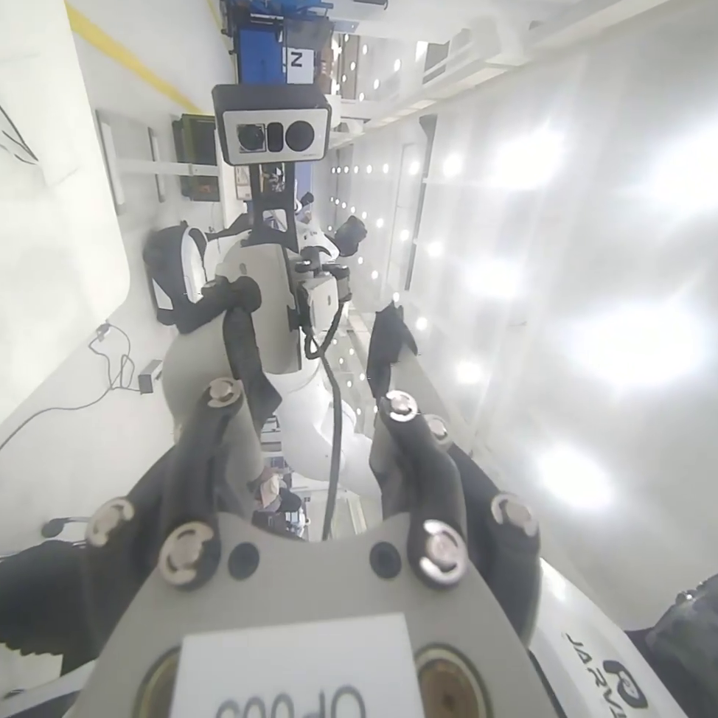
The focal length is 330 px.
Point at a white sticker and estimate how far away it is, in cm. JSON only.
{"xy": [290, 666], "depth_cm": 4.6}
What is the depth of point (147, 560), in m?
0.064
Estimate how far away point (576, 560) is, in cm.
429.7
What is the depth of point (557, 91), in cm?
444.8
